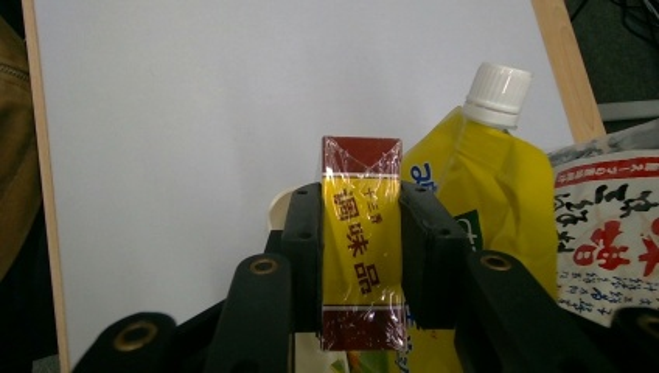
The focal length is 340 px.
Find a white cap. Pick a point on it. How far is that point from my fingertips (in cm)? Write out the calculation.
Where the fingertips would meet: at (355, 206), depth ≈ 11.2 cm
White cap: at (502, 81), depth ≈ 12.1 cm
Forward = object depth − fingertip depth = 12.1 − 11.2 = 0.9 cm
Right of the fingertips ≈ 5.3 cm
Down from the fingertips ≈ -4.4 cm
Straight-line distance = √(forward² + right² + down²) = √(0.9² + 5.3² + (-4.4)²) = 6.9 cm
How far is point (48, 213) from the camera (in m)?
0.259
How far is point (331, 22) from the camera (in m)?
0.340
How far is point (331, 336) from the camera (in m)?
0.090
